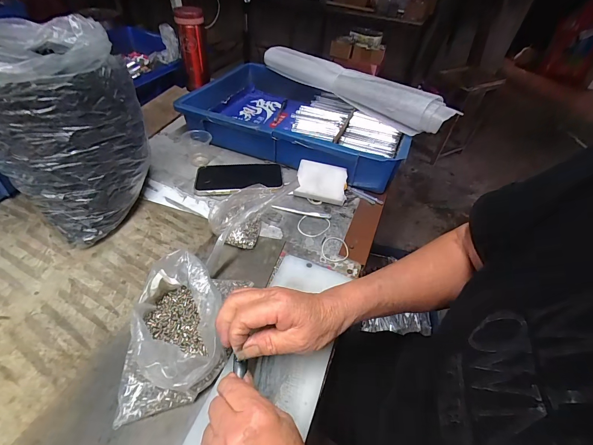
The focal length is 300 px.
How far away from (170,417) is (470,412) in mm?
243

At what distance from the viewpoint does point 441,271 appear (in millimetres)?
328

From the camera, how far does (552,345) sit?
178 mm

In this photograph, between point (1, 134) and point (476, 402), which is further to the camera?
point (1, 134)

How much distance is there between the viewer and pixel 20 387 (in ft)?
0.930

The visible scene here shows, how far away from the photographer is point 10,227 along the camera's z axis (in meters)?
0.404

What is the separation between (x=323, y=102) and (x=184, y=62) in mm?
319

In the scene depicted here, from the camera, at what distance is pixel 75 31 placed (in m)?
0.356

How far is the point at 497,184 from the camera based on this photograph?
1.635 m

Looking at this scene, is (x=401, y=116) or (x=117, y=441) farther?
(x=401, y=116)

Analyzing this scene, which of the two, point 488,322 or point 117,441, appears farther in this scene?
point 117,441

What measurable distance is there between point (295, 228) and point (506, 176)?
1.683m

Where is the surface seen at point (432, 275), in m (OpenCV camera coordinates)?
(0.145, 0.056, 0.327)

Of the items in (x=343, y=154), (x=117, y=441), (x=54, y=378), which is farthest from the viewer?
(x=343, y=154)

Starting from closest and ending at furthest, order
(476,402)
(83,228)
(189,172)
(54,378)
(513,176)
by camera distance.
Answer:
(476,402) < (54,378) < (83,228) < (189,172) < (513,176)

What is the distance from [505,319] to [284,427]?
0.175m

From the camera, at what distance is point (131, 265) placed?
38.6 cm

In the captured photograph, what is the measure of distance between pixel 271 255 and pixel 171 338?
0.157 m

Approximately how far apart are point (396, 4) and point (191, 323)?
1.941 meters

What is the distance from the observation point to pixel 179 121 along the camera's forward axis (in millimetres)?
605

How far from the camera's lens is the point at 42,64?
27.8cm

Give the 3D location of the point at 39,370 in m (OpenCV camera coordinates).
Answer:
(-0.247, 0.141, 0.295)

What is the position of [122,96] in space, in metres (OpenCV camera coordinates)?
(-0.208, -0.151, 0.354)
